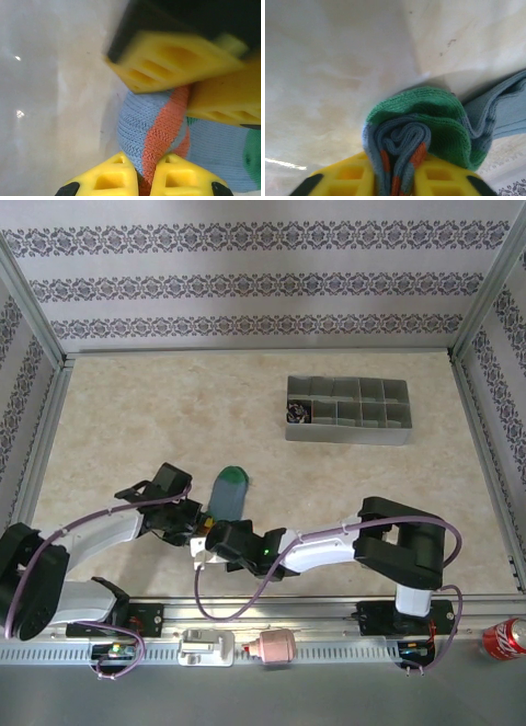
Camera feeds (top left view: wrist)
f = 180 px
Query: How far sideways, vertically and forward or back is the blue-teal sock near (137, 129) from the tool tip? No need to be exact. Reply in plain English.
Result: Looks like 1 millimetre to the left, 25 millimetres up and 5 millimetres back.
